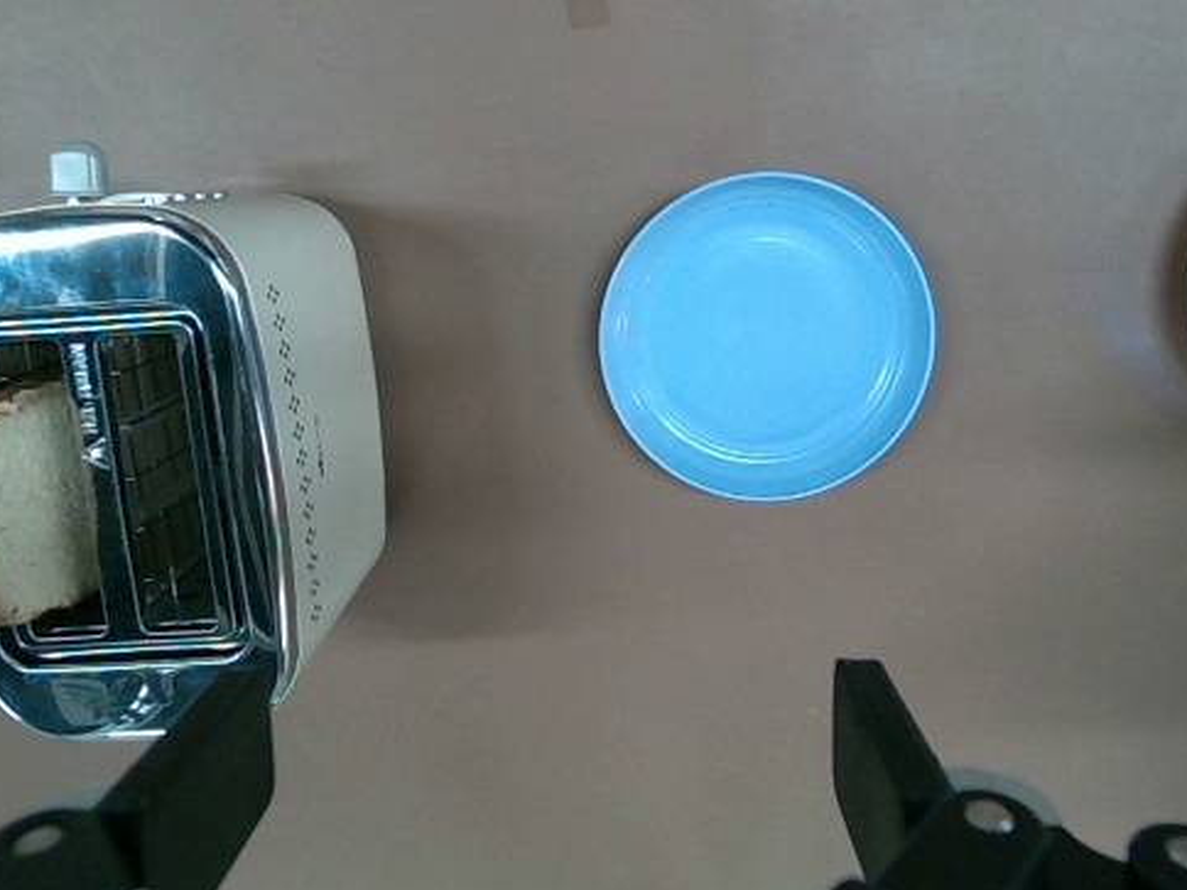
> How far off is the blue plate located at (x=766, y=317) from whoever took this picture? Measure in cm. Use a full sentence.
From where the picture was taken, the blue plate located at (x=766, y=317) is about 58 centimeters away.
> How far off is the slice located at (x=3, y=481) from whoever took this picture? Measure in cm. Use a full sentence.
From where the picture was taken, the slice located at (x=3, y=481) is about 40 centimeters away.
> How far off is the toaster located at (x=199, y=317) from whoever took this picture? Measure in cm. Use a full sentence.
From where the picture was taken, the toaster located at (x=199, y=317) is about 41 centimeters away.
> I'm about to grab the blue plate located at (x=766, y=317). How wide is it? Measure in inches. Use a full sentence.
The estimated width of the blue plate located at (x=766, y=317) is 8 inches.
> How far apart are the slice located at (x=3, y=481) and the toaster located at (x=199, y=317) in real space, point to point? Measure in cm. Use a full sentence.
The distance of the slice located at (x=3, y=481) from the toaster located at (x=199, y=317) is about 11 centimeters.
